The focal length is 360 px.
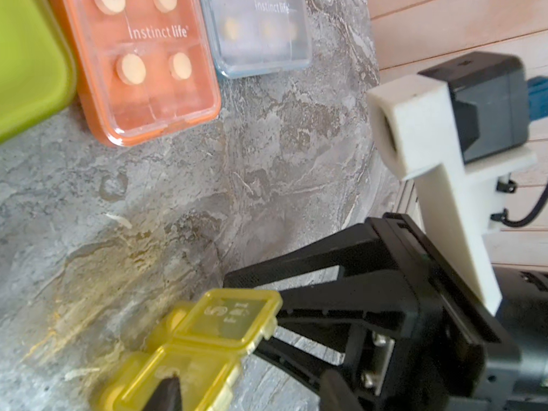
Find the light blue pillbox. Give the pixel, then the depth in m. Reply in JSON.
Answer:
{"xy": [249, 4], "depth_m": 0.187}

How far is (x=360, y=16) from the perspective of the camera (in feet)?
1.353

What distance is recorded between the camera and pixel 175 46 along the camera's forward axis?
0.147 metres

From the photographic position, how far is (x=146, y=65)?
0.135 metres

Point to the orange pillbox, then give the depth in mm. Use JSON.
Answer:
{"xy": [133, 36], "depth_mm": 130}

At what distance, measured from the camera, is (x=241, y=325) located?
0.475 feet

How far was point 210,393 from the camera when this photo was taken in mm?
120

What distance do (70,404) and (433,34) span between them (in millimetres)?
565

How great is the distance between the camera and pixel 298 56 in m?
0.235

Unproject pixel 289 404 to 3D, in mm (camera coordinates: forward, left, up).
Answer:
(263, -10, -129)

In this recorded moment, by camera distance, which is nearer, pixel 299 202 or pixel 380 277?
pixel 380 277

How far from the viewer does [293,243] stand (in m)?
0.272

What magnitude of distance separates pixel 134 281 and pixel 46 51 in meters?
0.090

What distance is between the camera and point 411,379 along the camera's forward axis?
0.164m

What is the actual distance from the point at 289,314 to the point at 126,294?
0.230 feet

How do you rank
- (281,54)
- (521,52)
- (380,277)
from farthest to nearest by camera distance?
(521,52) > (281,54) > (380,277)

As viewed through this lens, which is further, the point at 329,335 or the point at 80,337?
the point at 329,335

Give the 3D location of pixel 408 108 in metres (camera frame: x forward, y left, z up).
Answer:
(0.130, -0.047, 0.032)

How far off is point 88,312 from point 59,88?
77 mm
